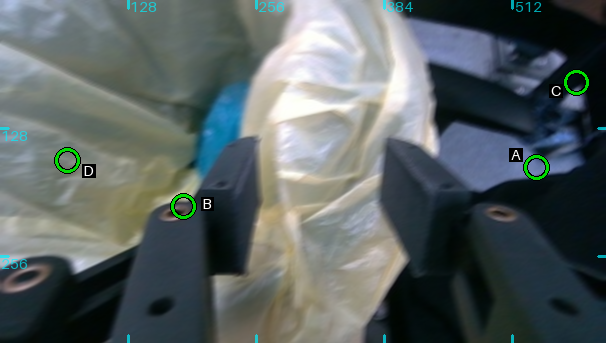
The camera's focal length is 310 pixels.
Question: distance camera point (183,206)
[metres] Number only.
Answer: 0.08

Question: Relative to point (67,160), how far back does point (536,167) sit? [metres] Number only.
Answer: 1.05

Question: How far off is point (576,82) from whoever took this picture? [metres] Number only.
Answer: 1.30

